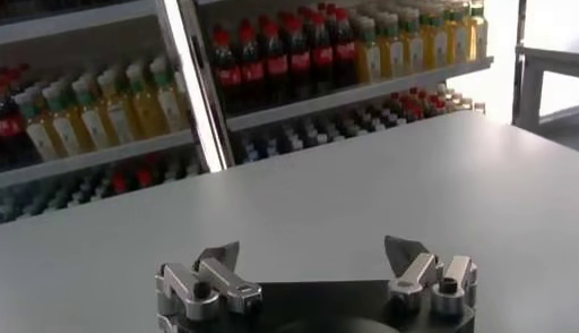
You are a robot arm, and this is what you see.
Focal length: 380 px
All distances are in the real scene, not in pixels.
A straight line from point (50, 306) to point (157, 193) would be 0.22 m long.
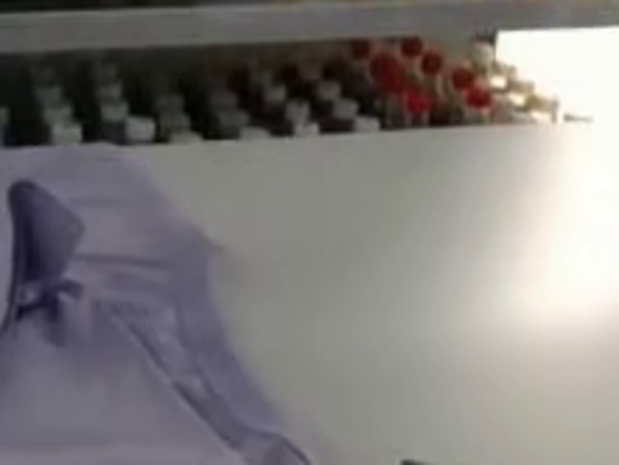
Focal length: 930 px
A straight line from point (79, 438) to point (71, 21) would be 0.73 m long.
